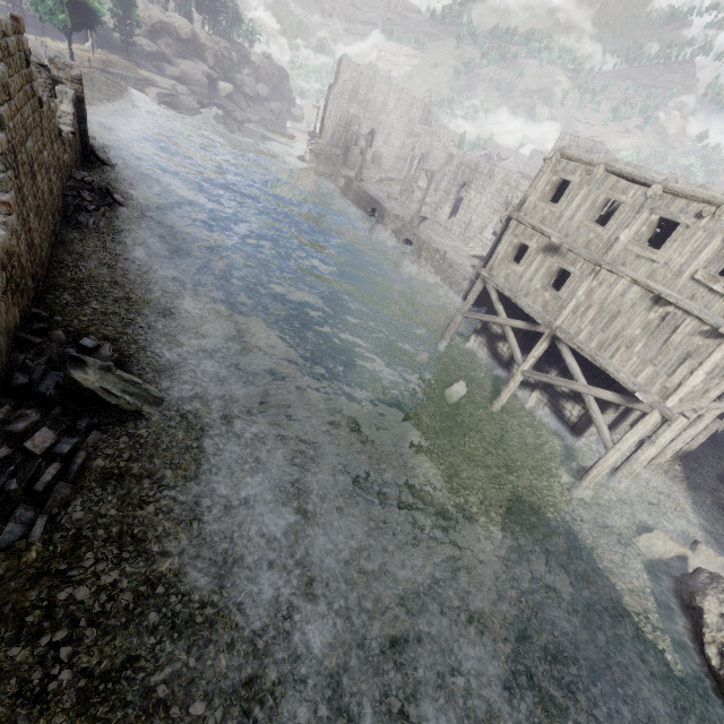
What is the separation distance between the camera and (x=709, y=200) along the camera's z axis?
10.7 m

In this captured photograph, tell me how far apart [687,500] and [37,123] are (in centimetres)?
2807

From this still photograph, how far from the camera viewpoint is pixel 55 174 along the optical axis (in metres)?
15.4

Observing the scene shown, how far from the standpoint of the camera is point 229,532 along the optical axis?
8.55 m

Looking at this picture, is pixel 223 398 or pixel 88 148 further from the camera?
pixel 88 148

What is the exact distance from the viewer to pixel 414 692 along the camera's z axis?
7441mm

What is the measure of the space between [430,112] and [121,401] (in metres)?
82.4

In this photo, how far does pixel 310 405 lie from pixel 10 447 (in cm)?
804

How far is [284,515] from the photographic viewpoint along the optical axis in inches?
376

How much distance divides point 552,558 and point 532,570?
3.48ft

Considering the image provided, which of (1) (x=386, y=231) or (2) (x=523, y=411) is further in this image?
(1) (x=386, y=231)

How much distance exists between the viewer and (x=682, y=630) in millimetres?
10133

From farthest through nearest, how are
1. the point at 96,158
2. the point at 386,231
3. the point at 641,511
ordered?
the point at 386,231, the point at 96,158, the point at 641,511

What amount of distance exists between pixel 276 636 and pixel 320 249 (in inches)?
966

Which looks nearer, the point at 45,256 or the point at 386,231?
the point at 45,256

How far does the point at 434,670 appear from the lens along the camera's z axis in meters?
7.89

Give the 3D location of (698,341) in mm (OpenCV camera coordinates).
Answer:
(10110, -629, 10875)

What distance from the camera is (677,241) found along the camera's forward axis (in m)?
11.4

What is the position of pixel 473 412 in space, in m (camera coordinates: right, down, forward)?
(5.04, 2.27, 16.36)

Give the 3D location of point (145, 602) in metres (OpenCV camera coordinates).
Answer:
(-4.04, 4.48, 6.75)

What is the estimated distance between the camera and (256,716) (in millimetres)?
6219

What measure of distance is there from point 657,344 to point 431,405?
26.7 ft

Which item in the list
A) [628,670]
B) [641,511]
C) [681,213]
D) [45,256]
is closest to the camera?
[628,670]
